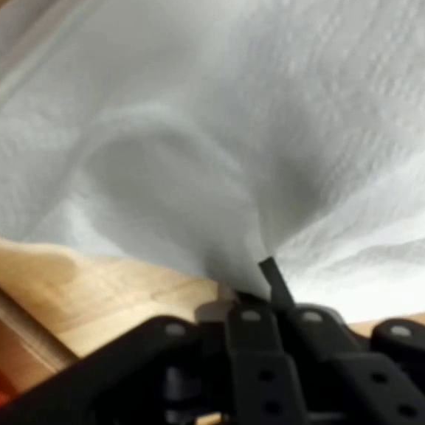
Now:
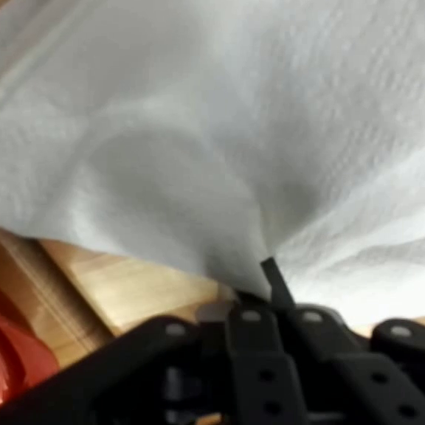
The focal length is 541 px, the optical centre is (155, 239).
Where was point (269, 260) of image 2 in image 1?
moved
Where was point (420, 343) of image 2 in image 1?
on the gripper
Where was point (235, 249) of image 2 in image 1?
moved
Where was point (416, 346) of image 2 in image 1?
on the gripper
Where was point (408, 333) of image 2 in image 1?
on the gripper
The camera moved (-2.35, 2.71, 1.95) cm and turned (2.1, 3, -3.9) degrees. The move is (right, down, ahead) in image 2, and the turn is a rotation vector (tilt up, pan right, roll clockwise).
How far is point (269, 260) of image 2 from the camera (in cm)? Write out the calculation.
In image 1: it moved, so can't triangulate
Estimated depth ≈ 14.9 cm
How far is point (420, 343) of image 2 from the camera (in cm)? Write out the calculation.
In image 1: it moves with the camera, so can't triangulate
Estimated depth ≈ 11.5 cm
